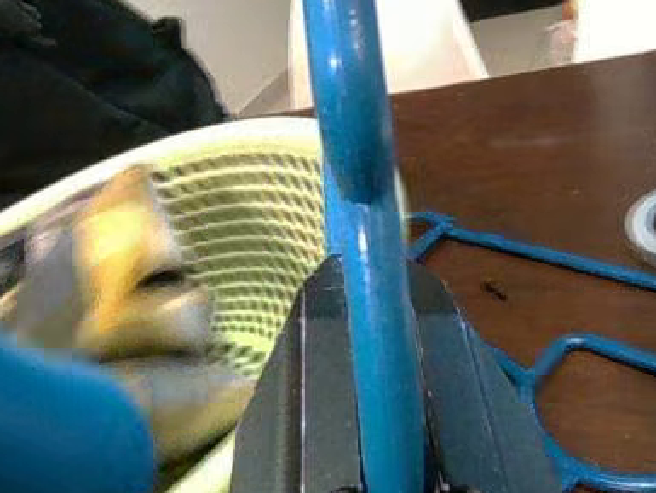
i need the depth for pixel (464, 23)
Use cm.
About 82.5 centimeters from the camera.

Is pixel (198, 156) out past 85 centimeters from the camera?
no

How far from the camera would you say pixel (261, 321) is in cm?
I'd say 38.2 centimeters.

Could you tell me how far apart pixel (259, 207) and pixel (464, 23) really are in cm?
It's about 56.0 centimeters.

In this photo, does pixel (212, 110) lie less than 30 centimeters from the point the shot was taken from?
no

